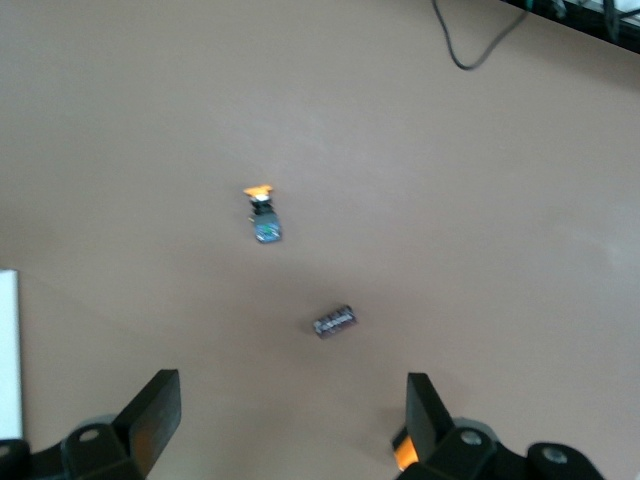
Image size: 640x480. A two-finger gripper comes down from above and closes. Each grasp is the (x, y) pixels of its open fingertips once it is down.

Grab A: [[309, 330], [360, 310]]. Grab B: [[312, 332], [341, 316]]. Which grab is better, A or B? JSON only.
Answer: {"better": "A", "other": "finger_hits_object"}

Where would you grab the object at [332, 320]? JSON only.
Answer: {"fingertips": [[328, 307], [341, 333]]}

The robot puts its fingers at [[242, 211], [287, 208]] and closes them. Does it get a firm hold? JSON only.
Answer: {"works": true}

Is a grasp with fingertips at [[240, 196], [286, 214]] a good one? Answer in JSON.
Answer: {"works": true}

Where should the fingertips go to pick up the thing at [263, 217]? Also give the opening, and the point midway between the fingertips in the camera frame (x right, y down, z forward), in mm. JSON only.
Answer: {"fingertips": [[246, 218], [283, 210]], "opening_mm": 56, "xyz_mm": [-85, -40, 576]}

